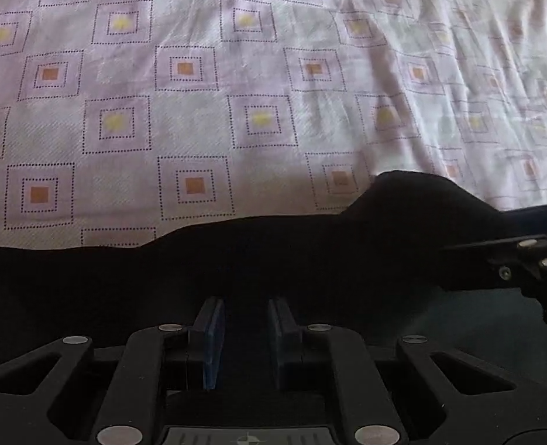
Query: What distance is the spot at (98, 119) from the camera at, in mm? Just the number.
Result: 238
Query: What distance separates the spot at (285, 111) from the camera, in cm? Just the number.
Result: 27.1
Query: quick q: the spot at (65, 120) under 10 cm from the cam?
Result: no
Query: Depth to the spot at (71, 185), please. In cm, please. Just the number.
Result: 22.1
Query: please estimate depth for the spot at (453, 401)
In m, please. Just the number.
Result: 0.068
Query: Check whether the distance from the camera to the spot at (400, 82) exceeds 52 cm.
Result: no
